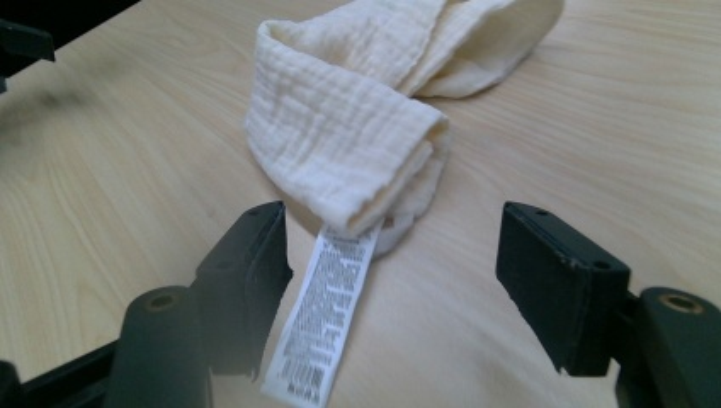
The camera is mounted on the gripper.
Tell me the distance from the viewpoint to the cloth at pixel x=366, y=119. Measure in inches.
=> about 6.9 inches
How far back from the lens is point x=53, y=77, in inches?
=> about 15.8 inches
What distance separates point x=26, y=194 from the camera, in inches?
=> about 10.9 inches
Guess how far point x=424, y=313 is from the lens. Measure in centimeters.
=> about 15.3 centimeters
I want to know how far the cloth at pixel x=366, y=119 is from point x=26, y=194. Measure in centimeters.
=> about 27.5 centimeters
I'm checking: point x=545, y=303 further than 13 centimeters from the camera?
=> no
